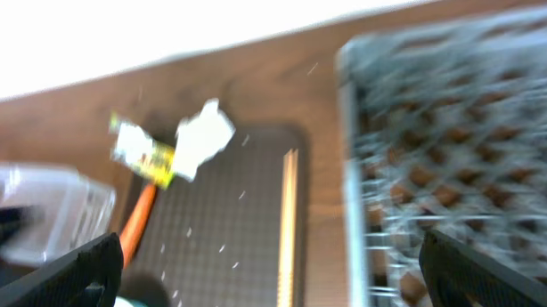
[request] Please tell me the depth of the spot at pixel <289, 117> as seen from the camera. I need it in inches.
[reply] 18.5 inches
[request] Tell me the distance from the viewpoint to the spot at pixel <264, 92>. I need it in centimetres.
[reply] 50.1 centimetres
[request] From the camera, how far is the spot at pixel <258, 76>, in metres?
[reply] 0.518 metres
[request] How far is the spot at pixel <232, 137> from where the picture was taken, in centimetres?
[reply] 48.0 centimetres
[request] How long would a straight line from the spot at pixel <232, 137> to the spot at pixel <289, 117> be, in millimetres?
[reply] 101 millimetres
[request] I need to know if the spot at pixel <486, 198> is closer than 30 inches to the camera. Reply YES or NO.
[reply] YES
